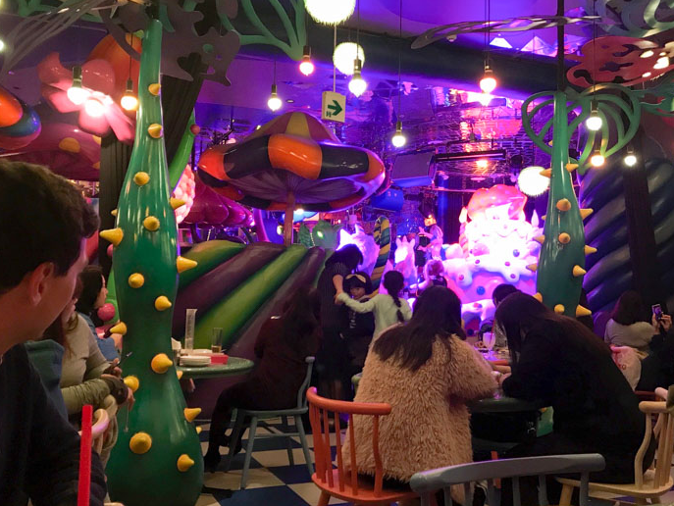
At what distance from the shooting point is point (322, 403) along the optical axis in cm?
276

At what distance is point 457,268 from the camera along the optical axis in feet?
28.7

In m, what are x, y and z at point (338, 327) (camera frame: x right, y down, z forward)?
(0.02, 0.70, 6.41)

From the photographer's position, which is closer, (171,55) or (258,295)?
(171,55)

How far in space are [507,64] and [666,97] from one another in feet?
6.06

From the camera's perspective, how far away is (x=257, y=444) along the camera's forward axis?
5.67 m

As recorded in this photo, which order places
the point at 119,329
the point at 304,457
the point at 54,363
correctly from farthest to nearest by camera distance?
the point at 304,457
the point at 119,329
the point at 54,363

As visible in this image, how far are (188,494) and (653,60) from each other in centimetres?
528

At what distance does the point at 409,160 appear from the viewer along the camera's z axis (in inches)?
589

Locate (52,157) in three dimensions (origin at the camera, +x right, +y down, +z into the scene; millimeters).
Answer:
(-3002, -1011, 7292)

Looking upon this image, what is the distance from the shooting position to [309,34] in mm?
7004

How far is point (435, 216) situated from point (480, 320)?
10599 millimetres

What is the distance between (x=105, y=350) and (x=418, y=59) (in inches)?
210

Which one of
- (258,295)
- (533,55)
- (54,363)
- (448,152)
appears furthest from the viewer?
(448,152)

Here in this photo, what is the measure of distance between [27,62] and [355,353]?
424 cm

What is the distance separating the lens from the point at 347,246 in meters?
7.15

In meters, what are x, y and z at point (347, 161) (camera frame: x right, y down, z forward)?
(0.12, -0.97, 7.17)

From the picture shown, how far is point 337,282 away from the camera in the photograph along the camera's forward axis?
656 cm

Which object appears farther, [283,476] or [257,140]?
[257,140]

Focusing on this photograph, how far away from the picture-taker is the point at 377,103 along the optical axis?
424 inches

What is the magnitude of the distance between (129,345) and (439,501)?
1744 mm

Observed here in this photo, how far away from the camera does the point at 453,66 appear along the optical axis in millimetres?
7761

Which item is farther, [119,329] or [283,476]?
[283,476]
